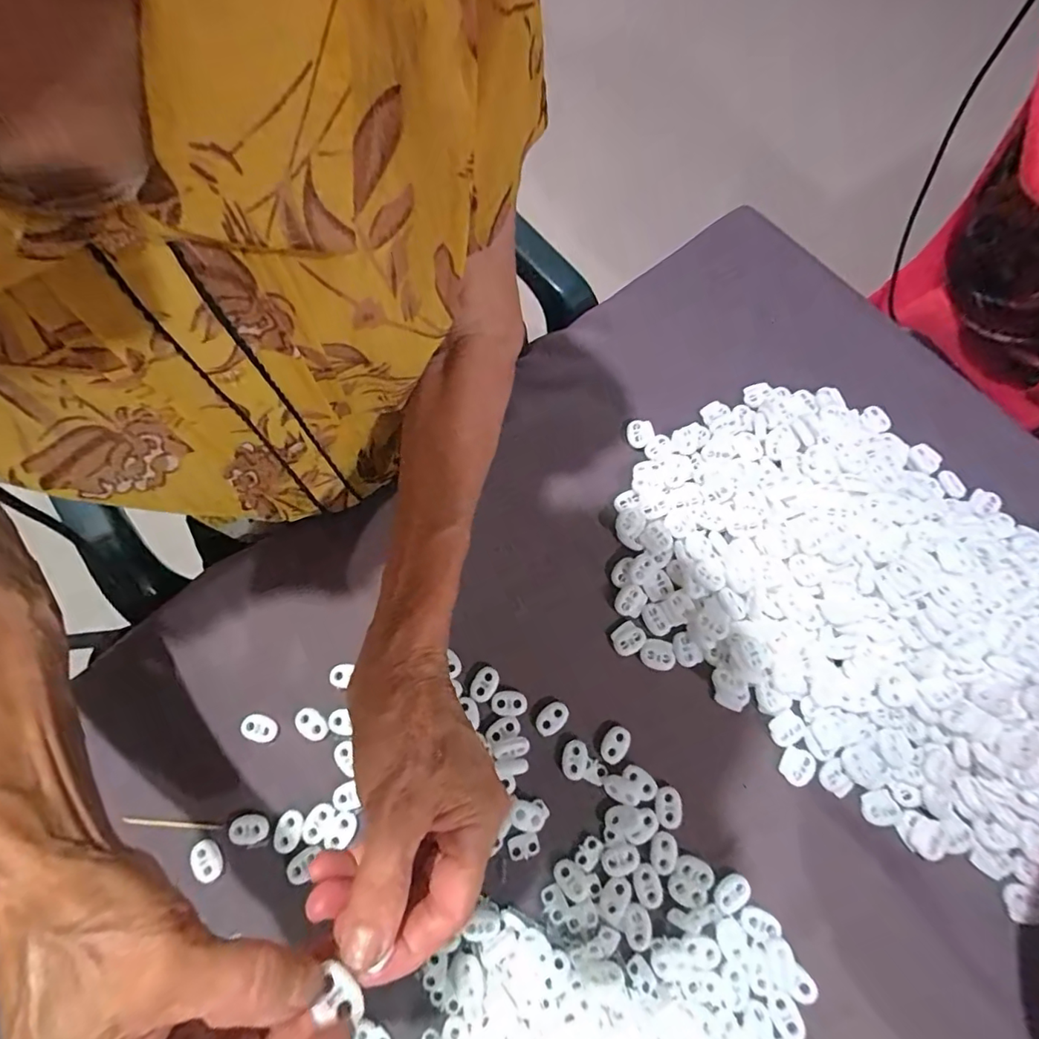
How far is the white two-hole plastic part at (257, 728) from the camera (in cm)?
33.3
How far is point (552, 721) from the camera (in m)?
0.332
